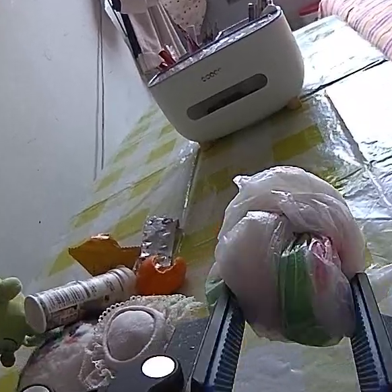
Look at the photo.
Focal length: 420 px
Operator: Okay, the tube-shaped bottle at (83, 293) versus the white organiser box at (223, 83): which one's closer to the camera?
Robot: The tube-shaped bottle.
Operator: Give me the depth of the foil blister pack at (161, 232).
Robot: 40.5 centimeters.
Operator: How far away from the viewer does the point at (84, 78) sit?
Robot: 129.8 centimeters.
